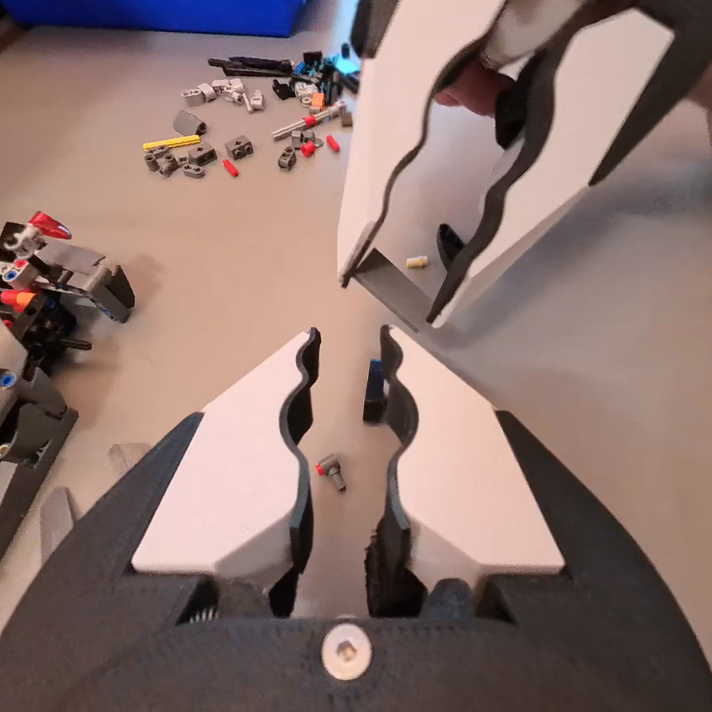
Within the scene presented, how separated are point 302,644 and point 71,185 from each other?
0.33 meters

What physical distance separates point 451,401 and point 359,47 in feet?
0.44

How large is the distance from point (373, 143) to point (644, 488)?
0.18 m

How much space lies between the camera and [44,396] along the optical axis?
17.4cm

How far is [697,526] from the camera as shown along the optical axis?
6.71 inches

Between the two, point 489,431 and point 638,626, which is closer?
point 638,626

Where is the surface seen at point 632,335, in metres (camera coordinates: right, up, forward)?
(0.147, 0.010, 0.217)

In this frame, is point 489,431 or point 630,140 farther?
point 630,140

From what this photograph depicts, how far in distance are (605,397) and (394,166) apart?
0.15 m

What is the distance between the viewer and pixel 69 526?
164 mm

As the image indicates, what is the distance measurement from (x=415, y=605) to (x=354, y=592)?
25mm

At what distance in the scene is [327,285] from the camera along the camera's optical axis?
23.4cm

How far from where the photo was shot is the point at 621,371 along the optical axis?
0.677 ft

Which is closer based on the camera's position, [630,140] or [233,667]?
[233,667]

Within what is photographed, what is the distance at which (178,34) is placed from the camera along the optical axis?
374 millimetres

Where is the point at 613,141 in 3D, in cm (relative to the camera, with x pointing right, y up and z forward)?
(7.6, 6.3, 12.3)

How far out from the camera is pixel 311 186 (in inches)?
10.82

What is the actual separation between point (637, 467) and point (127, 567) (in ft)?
0.67

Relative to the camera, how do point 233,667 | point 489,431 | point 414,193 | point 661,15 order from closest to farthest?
1. point 233,667
2. point 489,431
3. point 661,15
4. point 414,193

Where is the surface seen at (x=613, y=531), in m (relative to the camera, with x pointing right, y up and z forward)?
(0.043, -0.030, 0.067)

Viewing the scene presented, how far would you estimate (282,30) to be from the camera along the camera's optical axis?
1.186ft

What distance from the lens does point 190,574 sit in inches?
2.37

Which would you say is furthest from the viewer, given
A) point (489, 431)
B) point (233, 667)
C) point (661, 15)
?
point (661, 15)
